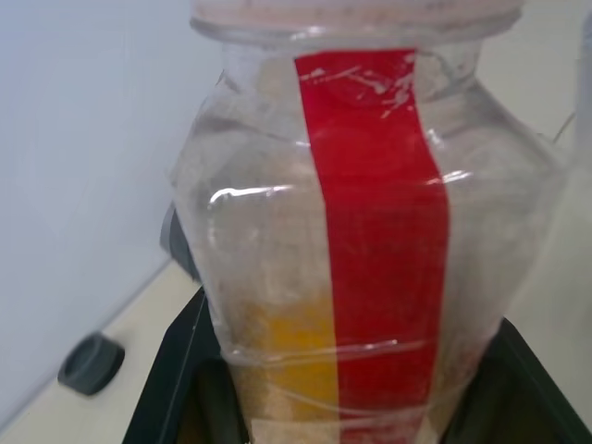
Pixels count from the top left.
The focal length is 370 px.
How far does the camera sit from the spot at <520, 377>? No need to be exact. 62 mm
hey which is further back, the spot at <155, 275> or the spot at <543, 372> the spot at <155, 275>
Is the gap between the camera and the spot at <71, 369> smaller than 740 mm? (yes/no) yes
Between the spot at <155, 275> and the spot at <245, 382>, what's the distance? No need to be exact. 488 mm
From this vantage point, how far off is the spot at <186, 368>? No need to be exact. 58 mm
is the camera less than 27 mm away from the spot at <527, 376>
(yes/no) no
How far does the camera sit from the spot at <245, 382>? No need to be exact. 64 mm
